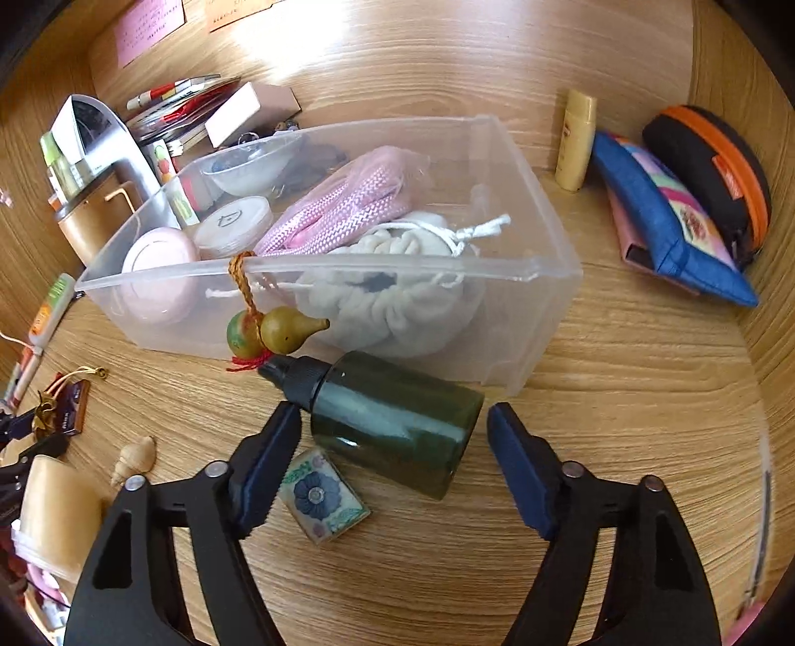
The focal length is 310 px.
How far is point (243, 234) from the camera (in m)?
0.18
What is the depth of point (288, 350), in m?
0.10
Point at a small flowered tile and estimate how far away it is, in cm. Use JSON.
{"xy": [316, 494], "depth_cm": 10.3}
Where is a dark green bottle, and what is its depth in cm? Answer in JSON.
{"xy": [401, 422], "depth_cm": 9.6}
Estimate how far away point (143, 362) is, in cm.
16.6
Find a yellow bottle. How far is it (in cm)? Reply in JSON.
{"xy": [581, 108], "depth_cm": 17.4}
